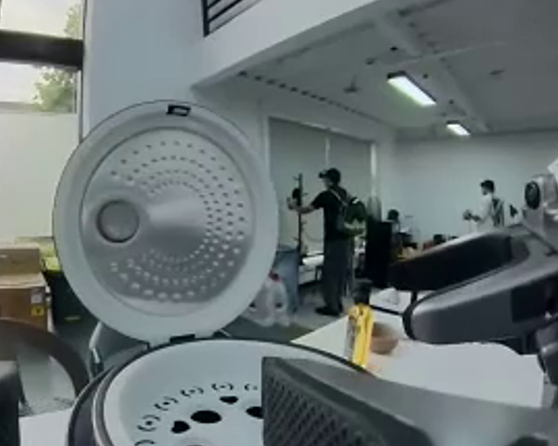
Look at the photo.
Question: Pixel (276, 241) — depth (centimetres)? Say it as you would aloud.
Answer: Forty-three centimetres.

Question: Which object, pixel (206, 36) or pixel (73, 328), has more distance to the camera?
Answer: Pixel (206, 36).

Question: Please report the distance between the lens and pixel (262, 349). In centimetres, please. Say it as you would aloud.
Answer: Thirty-four centimetres.

